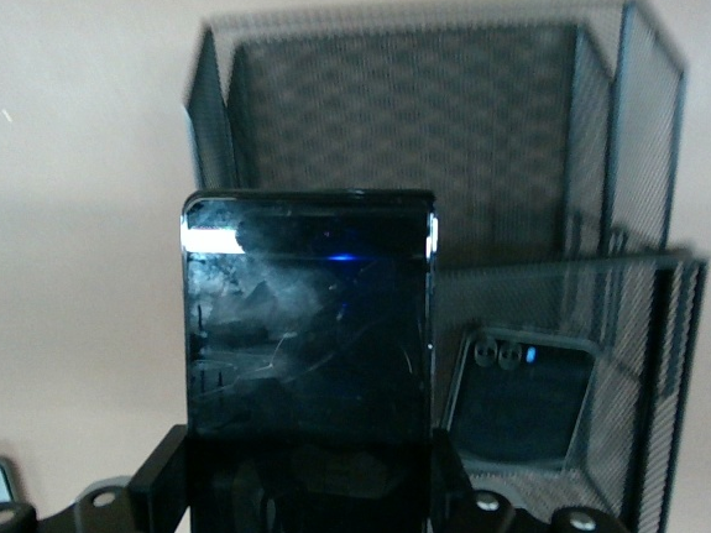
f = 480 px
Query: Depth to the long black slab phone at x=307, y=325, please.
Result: Around 13.3 cm
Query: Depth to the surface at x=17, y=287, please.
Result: Around 38.1 cm
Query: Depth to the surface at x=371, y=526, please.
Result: Around 13.7 cm
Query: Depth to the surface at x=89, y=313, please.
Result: Around 38.9 cm
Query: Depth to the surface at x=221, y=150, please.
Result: Around 27.5 cm
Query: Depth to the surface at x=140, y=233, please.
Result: Around 37.2 cm
